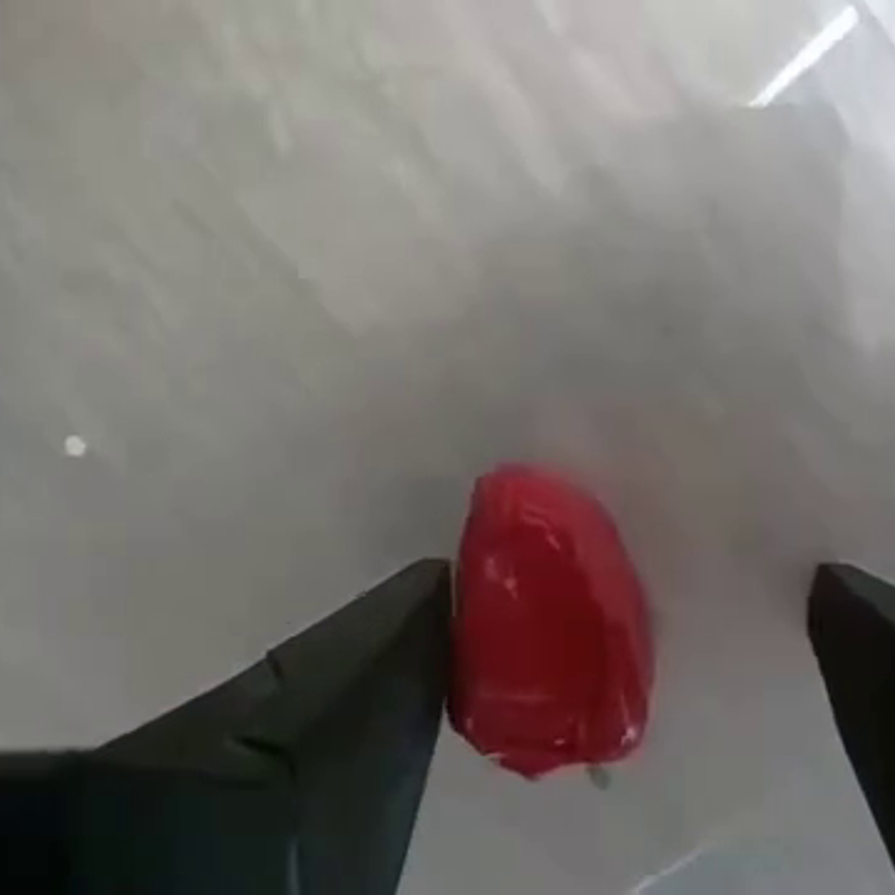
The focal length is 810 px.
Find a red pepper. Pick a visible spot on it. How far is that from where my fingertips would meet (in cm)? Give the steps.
Where the fingertips would meet: pixel (644, 588), depth ≈ 10.9 cm
Red pepper: pixel (548, 622), depth ≈ 9.2 cm
Forward = object depth - fingertip depth = 9.2 - 10.9 = -1.7 cm
Right of the fingertips ≈ -1.3 cm
Down from the fingertips ≈ 0.1 cm
Total distance = √(forward² + right² + down²) = √((-1.7)² + (-1.3)² + 0.1²) = 2.1 cm
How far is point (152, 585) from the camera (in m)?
0.123
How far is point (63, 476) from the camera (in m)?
0.120
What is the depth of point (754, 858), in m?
0.118
